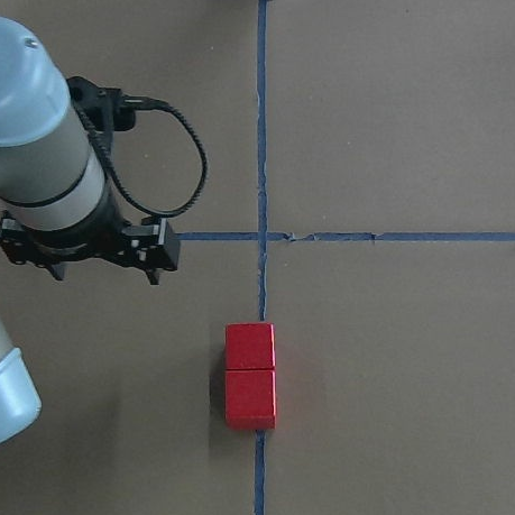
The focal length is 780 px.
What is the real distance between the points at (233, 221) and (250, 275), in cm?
6.9
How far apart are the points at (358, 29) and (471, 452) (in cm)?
55.4
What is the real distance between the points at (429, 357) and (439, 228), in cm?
15.7
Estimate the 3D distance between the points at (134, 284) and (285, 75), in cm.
33.1
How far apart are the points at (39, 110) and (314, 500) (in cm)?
48.1
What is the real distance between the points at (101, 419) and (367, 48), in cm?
56.4
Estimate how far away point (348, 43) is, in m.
0.995
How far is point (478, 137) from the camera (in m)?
0.944
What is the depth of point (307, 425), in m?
0.821
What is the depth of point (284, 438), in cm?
81.8
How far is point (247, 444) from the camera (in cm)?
81.5
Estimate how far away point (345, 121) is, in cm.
95.3
